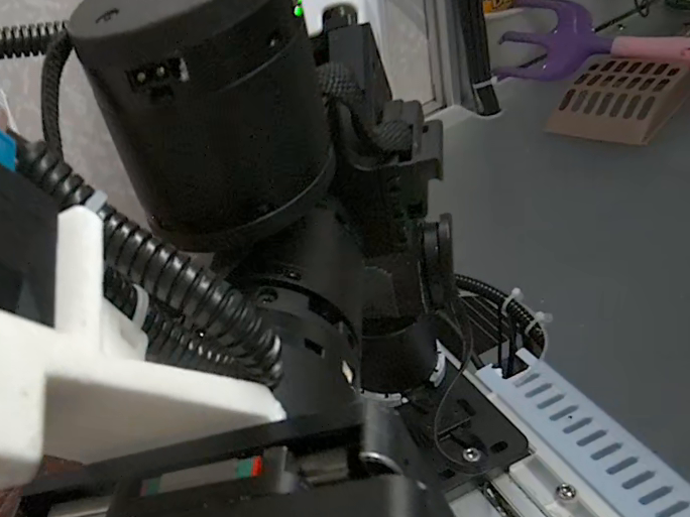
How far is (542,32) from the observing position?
770 mm

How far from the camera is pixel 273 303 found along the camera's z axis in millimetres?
187

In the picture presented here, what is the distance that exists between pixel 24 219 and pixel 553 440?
1.305 ft

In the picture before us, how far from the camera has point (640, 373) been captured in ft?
1.56

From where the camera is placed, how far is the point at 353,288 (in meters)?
0.22

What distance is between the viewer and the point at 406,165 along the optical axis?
0.811ft

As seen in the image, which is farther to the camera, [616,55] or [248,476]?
[616,55]

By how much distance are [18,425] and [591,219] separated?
564mm

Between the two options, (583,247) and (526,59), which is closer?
(583,247)

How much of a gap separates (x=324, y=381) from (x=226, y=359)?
3.8 centimetres

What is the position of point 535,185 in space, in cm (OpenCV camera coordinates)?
(15.1, -5.3, 65.0)

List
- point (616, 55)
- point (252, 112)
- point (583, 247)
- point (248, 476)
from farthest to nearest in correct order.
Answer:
1. point (616, 55)
2. point (583, 247)
3. point (252, 112)
4. point (248, 476)

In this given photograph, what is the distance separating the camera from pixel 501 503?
0.42m

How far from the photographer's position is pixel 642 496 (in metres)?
0.41

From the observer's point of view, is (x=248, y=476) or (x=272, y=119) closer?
(x=248, y=476)

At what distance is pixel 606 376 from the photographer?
0.48m

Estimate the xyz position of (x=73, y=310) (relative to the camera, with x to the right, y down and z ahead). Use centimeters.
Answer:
(-4.5, 0.8, 10.5)

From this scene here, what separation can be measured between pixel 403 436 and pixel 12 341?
0.08 m

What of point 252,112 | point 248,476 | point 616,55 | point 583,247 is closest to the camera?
point 248,476

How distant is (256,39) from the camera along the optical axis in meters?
0.16

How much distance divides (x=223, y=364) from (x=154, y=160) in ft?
0.18

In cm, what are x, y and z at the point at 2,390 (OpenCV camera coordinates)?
(-4.7, 1.7, 8.5)

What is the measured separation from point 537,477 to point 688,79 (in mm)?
425
